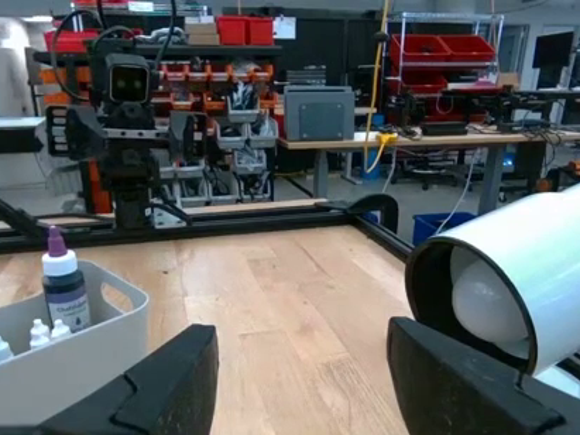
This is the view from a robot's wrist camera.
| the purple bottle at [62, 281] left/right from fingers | 169 mm to the left |
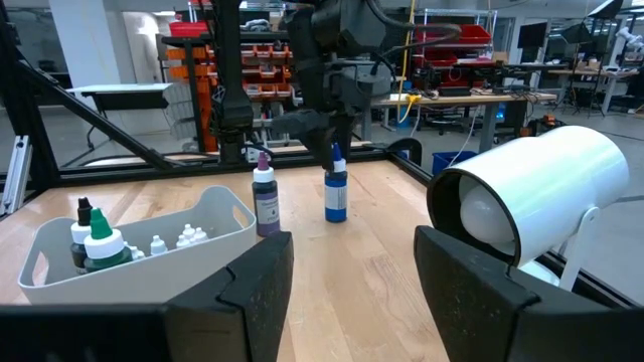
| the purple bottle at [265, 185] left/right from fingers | 91 mm to the left |
